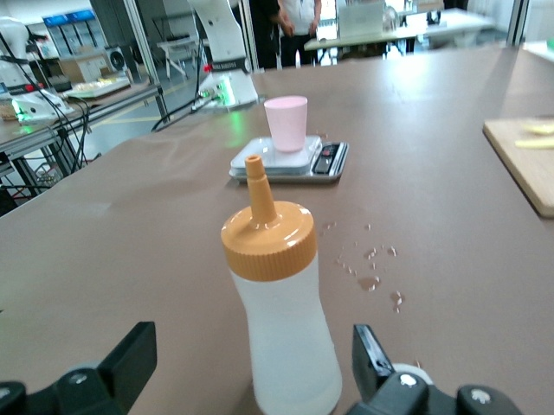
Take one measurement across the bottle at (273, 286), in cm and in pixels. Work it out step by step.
Actual size ≈ 4.7 cm
Opposite edges: (238, 293), (318, 279)
Apparent size = √((318 - 238)² + (293 - 279)²) = 81 px
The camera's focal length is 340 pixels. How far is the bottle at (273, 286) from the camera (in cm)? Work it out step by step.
Distance from the camera = focal length · actual size / apparent size = 340 · 4.7 / 81 = 19.7 cm
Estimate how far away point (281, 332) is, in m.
0.197
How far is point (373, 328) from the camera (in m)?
0.307
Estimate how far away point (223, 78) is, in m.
1.073
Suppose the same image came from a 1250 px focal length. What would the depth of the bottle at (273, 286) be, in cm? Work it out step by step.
Distance from the camera = focal length · actual size / apparent size = 1250 · 4.7 / 81 = 72.5 cm
